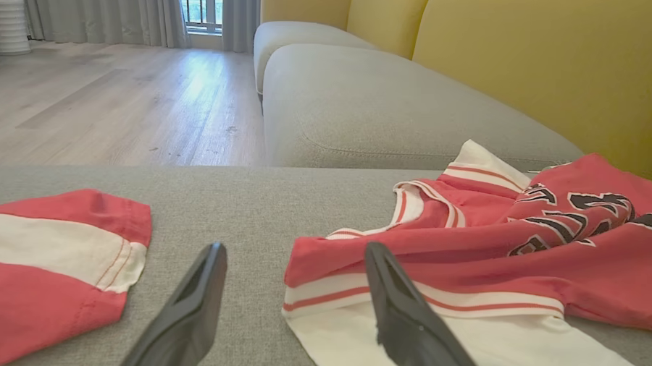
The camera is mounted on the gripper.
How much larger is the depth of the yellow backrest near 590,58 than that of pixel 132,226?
approximately 55.1 cm
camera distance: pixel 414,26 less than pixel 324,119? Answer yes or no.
no
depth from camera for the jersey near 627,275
approximately 23.8 cm
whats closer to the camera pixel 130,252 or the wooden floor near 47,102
pixel 130,252
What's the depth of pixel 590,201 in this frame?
approximately 29.5 cm
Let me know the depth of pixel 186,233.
approximately 23.9 cm
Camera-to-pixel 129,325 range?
approximately 16.5 cm
